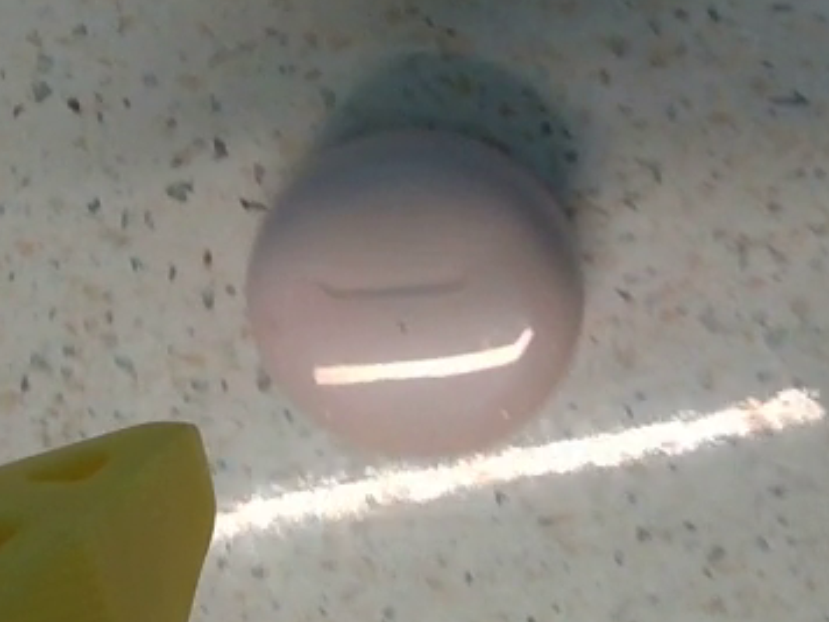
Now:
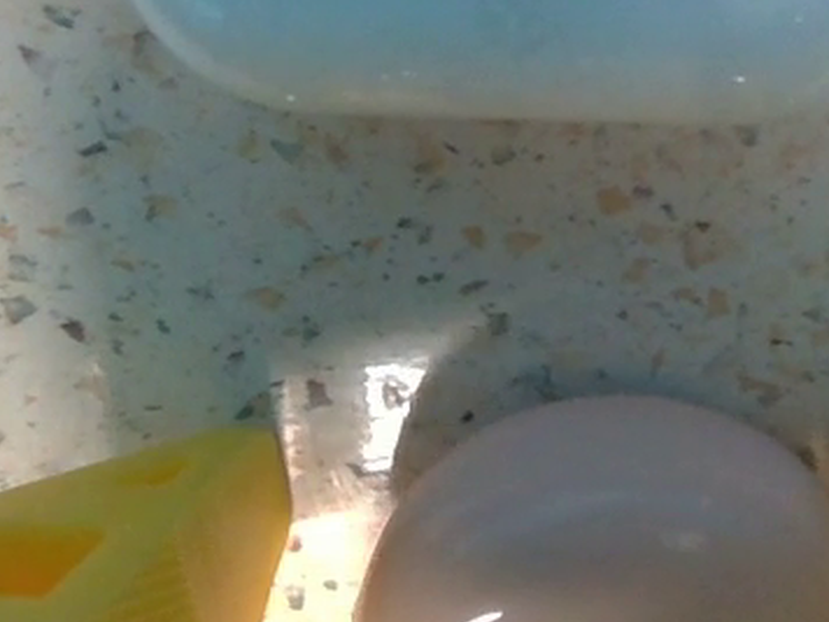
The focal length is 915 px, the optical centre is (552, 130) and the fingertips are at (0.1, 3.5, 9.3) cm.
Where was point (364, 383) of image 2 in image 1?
[249, 141]
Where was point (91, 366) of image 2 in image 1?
[83, 130]
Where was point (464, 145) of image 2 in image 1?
out of view
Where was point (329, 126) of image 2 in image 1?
out of view
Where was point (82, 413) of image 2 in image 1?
[76, 163]
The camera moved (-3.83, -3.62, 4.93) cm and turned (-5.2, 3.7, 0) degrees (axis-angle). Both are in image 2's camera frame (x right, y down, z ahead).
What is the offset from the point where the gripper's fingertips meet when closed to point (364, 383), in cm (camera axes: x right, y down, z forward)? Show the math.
In image 1: (249, 141)
Lens distortion: small
Corrected for the turn = (249, 141) rotated by (5.2, -3.7, 0) degrees = (181, 57)
Parallax in y = 57 - 383 = -326 px
Pixels from centre = 57 - 130 = -73 px
Depth = (focal length * move down - pixels from centre * move ahead) / parallax = (915 * (-3.62) - (-73) * 4.93) / (-326) = (-3312.3 - (-359.89)) / (-326) = -2952.41 / (-326) = 9.1 cm
Right of the camera = (x - centre x) * depth / focal length = (364 - 552) * 9.1 / 915 = -1.9 cm
Down from the camera = (y - centre y) * depth / focal length = (383 - 130) * 9.1 / 915 = 2.5 cm
From the fingertips = (right, down, depth) - fingertips = (-1.9, 2.5, 9.1) - (0.1, 3.5, 9.3) = (-2.0, -1.0, -0.2) cm
Would closing now pinch that exact spot? yes
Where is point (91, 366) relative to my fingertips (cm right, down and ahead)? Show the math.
In image 1: (83, 130)
Lens distortion: small
Corrected for the turn = (83, 130) rotated by (5.2, -3.7, 0) degrees = (3, 45)
Parallax in y = 45 - 366 = -321 px
Pixels from centre = 45 - 130 = -85 px
Depth = (focal length * move down - pixels from centre * move ahead) / parallax = (915 * (-3.62) - (-85) * 4.93) / (-321) = (-3312.3 - (-419.05)) / (-321) = -2893.25 / (-321) = 9.0 cm
Right of the camera = (x - centre x) * depth / focal length = (91 - 552) * 9.0 / 915 = -4.5 cm
Down from the camera = (y - centre y) * depth / focal length = (366 - 130) * 9.0 / 915 = 2.3 cm
From the fingertips = (right, down, depth) - fingertips = (-4.5, 2.3, 9.0) - (0.1, 3.5, 9.3) = (-4.6, -1.2, -0.3) cm
Would closing now pinch that exact spot? maybe
